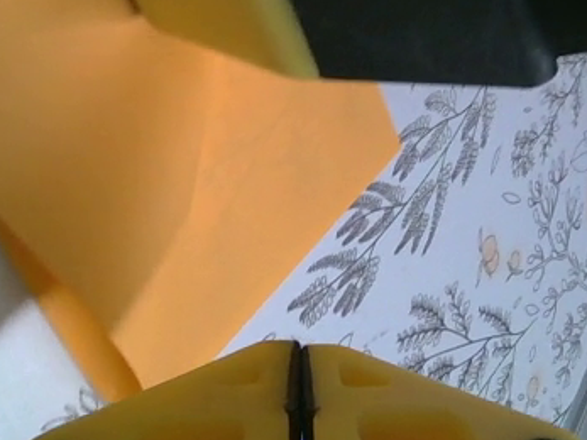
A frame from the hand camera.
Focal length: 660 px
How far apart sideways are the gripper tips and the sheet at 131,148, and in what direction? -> Left: 31mm
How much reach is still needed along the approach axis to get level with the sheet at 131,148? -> Around 38mm
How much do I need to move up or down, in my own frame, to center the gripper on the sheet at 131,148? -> Up: 16mm
